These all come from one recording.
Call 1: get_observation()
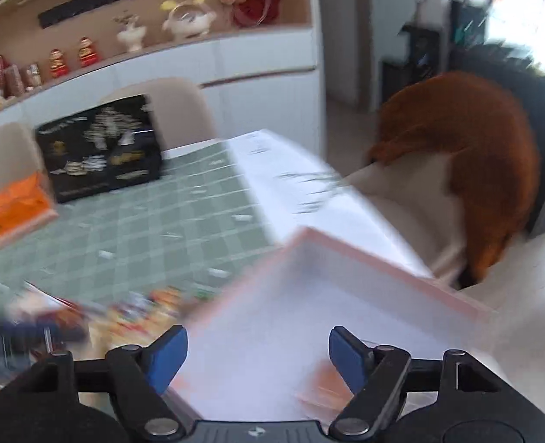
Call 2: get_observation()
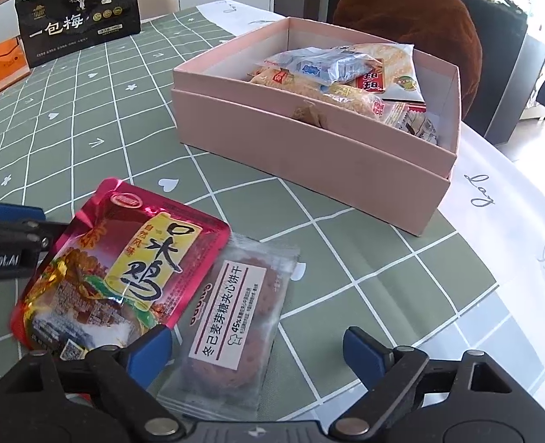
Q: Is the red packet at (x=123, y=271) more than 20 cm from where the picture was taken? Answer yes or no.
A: no
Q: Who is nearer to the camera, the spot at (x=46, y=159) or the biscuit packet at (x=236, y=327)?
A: the biscuit packet at (x=236, y=327)
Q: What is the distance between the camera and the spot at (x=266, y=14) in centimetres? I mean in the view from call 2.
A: 53.5 cm
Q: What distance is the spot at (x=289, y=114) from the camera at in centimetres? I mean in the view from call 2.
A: 19.1 cm
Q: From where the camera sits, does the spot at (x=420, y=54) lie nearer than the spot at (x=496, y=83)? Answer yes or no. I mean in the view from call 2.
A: yes
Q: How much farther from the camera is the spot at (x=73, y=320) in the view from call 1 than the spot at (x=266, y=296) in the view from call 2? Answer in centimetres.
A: 11.6 cm
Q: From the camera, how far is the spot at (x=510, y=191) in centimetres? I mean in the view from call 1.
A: 61.0 cm
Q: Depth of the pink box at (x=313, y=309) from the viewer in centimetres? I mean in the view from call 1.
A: 30.8 cm
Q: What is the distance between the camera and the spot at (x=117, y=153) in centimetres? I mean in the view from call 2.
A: 25.0 cm
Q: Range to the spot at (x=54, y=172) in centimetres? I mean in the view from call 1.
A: 50.5 cm
